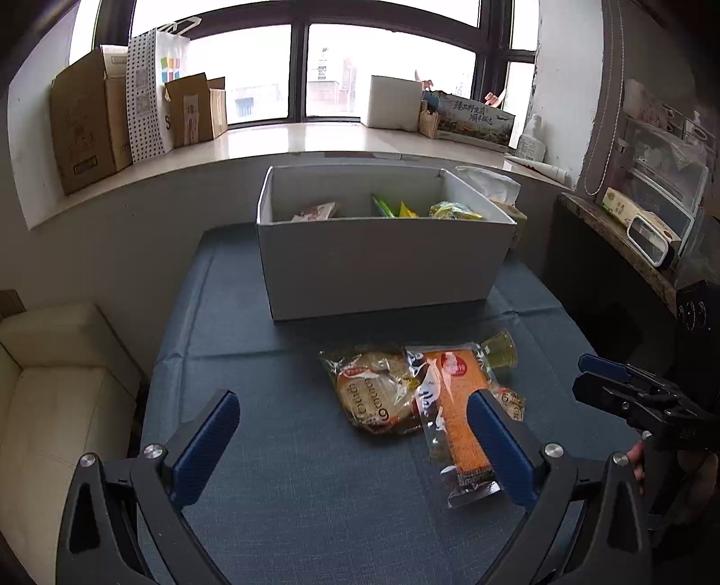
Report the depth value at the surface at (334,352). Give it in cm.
26.3 cm
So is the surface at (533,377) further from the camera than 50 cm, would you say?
No
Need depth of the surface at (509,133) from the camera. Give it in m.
0.690 m
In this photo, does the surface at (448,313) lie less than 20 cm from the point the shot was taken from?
No
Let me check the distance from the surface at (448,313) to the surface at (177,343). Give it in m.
0.327 m
